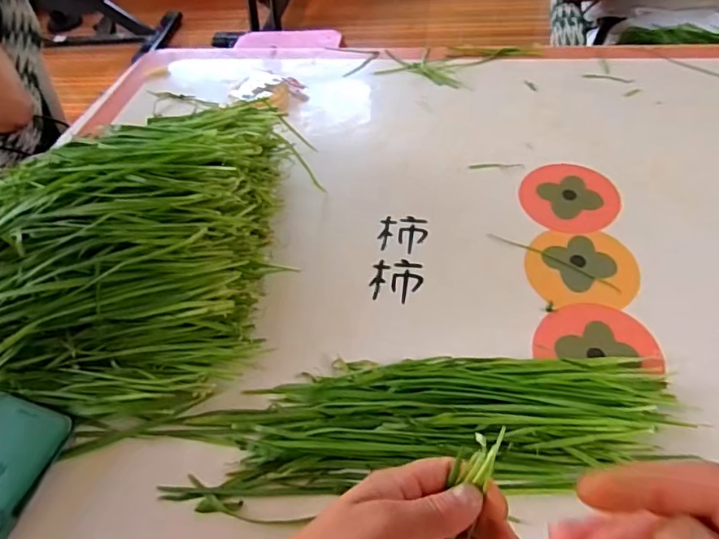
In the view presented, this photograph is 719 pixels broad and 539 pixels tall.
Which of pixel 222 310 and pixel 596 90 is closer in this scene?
pixel 222 310

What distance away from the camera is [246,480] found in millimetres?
385

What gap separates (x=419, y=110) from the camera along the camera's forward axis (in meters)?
0.646

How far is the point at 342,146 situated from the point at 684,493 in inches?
20.31

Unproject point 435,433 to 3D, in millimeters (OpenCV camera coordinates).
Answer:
(53, 113, 377)

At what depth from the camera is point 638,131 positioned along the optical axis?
58.5 cm

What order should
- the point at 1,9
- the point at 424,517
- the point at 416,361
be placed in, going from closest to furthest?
the point at 424,517 → the point at 416,361 → the point at 1,9

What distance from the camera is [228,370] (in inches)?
17.07

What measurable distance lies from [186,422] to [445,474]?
211 mm

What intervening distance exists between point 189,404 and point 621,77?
0.611 metres

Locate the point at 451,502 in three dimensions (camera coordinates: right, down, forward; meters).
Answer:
(0.047, 0.117, 0.276)

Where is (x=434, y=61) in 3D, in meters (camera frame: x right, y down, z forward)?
(0.102, -0.283, 0.715)

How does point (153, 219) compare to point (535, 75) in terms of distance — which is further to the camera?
point (535, 75)

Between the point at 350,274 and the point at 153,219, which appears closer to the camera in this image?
the point at 153,219

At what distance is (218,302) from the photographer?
0.433 metres

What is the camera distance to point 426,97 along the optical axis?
662 mm

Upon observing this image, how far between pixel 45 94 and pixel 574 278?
1043mm

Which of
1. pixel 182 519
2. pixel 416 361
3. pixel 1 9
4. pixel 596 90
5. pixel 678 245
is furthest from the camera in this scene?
pixel 1 9

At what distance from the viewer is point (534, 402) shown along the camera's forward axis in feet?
1.250

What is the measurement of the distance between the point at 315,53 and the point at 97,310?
1.645 feet

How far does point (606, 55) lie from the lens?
0.682 meters

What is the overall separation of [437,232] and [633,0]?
0.801 m

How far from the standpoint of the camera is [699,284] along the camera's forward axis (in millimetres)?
446
